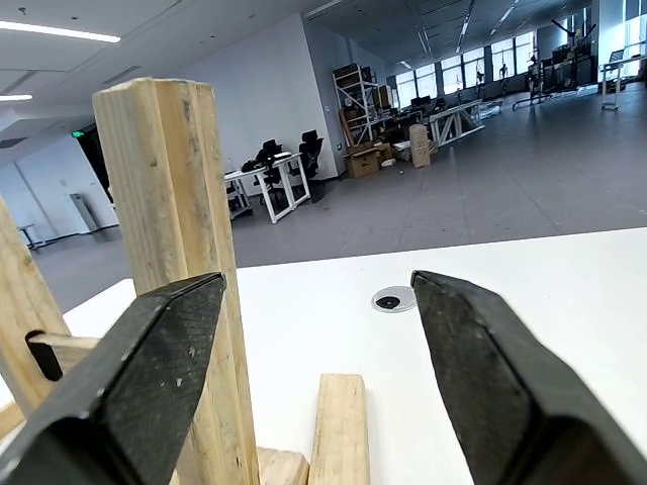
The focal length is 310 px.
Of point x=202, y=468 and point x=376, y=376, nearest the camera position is point x=202, y=468.
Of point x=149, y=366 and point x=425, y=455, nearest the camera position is point x=149, y=366.
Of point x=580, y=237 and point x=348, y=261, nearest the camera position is point x=580, y=237.
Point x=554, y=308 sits 28.5 centimetres from the camera.
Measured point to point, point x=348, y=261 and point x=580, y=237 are 29.7 centimetres apart.
